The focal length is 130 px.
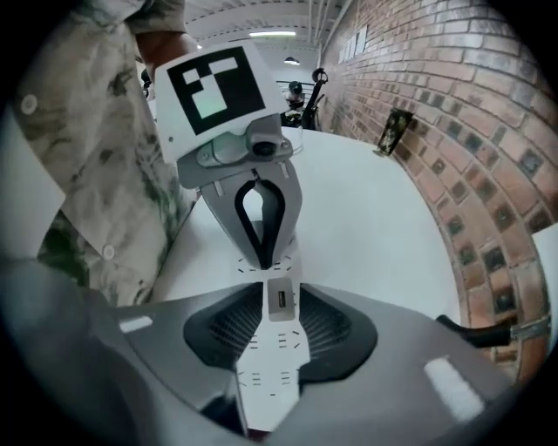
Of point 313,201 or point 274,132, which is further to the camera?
point 313,201

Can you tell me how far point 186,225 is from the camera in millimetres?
217

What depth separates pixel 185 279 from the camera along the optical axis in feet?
0.538

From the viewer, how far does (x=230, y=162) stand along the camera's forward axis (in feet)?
0.360

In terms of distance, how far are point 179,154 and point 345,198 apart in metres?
0.281

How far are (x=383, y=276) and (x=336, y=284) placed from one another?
0.084 meters

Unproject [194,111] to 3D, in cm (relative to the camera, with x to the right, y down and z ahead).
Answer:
(-6.6, -8.4, 7.3)

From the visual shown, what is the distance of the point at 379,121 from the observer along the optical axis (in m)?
0.503

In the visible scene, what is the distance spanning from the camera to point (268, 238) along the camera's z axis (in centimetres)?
14.4

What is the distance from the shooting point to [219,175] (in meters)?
0.116

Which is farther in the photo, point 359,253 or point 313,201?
point 313,201

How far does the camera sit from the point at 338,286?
163 millimetres

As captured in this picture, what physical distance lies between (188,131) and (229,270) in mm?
171

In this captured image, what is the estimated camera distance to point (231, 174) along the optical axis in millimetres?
119

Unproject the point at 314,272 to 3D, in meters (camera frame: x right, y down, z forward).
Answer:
(0.047, 0.075, 0.175)

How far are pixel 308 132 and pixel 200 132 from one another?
0.506 meters
